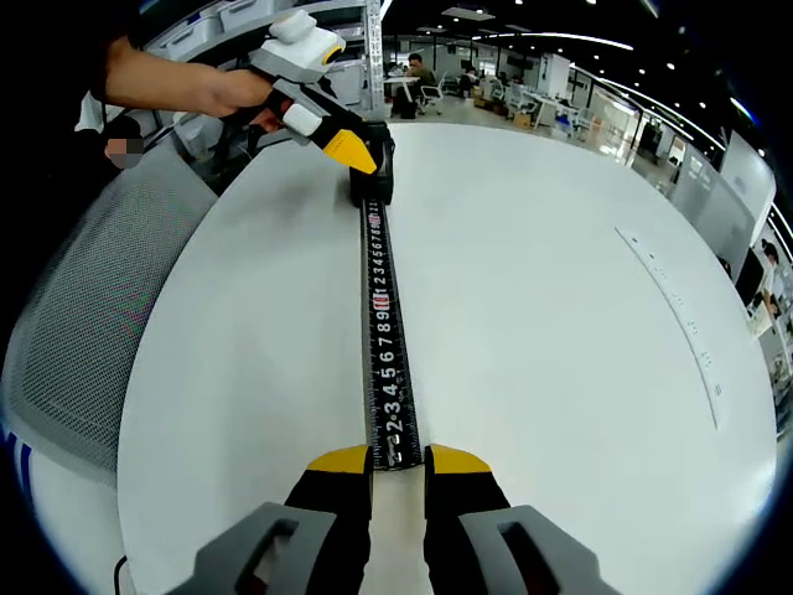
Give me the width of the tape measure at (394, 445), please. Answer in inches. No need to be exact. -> about 1 in
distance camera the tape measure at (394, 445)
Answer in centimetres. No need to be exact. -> about 12 cm
